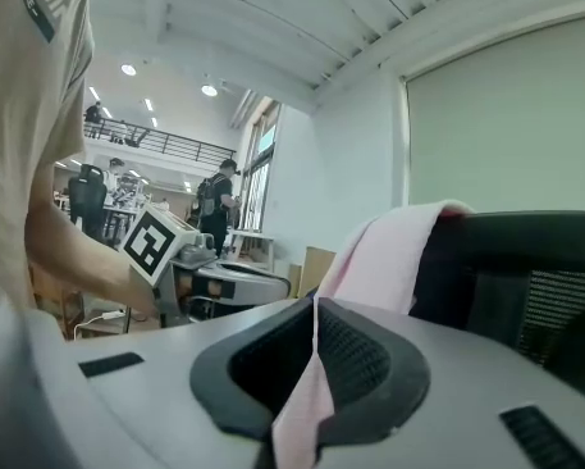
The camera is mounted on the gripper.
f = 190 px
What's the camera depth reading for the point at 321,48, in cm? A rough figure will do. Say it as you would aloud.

one hundred thirty-four centimetres

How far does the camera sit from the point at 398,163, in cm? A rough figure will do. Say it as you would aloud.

one hundred nineteen centimetres

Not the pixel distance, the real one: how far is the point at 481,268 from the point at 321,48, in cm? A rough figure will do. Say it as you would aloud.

two hundred twenty-two centimetres

